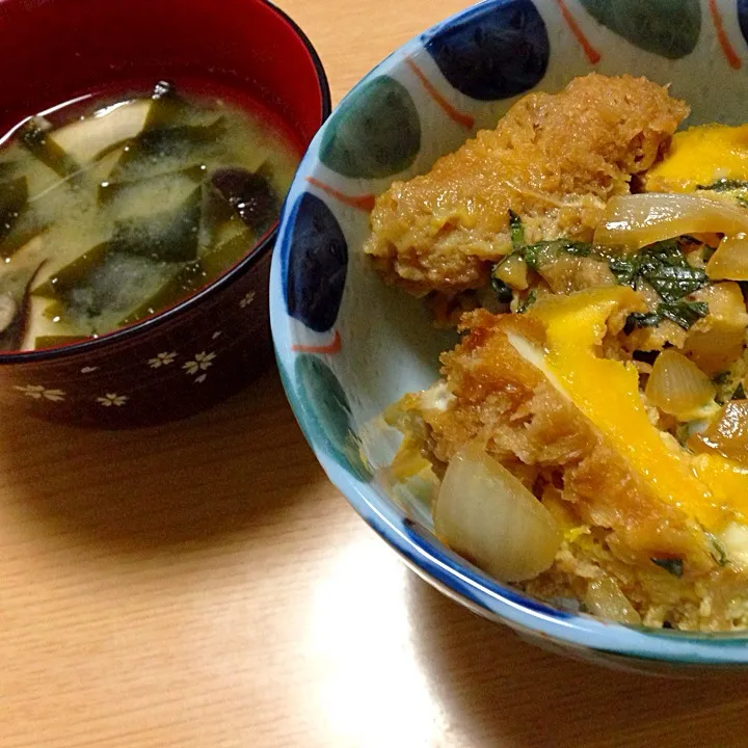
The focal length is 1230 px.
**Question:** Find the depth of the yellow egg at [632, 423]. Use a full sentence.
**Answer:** In this image, the depth of the yellow egg at [632, 423] is roughly 20.8 centimetres.

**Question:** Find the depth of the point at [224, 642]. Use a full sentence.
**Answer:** In this image, the depth of the point at [224, 642] is roughly 24.4 centimetres.

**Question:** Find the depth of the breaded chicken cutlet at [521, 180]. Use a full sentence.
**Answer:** In this image, the depth of the breaded chicken cutlet at [521, 180] is roughly 23.9 centimetres.

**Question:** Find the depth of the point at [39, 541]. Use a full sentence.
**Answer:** In this image, the depth of the point at [39, 541] is roughly 25.6 centimetres.

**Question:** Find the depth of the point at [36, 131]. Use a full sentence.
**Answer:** In this image, the depth of the point at [36, 131] is roughly 30.1 centimetres.

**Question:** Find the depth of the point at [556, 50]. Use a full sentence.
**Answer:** In this image, the depth of the point at [556, 50] is roughly 25.2 centimetres.

